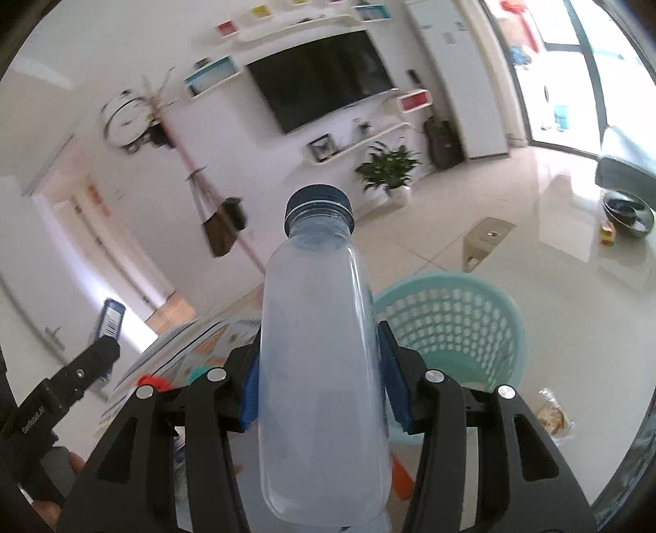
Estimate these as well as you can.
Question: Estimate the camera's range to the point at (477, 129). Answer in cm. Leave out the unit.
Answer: 177.0

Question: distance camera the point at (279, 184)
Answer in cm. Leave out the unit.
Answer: 172.9

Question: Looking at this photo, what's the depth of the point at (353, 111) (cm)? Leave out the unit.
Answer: 170.3

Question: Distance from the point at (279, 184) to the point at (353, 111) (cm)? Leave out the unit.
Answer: 82.8

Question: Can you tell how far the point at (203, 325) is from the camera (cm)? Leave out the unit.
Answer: 40.1

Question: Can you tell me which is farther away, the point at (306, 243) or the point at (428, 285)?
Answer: point at (428, 285)

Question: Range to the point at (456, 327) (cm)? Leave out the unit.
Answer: 40.9

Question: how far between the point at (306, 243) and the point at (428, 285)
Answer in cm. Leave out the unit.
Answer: 31.9

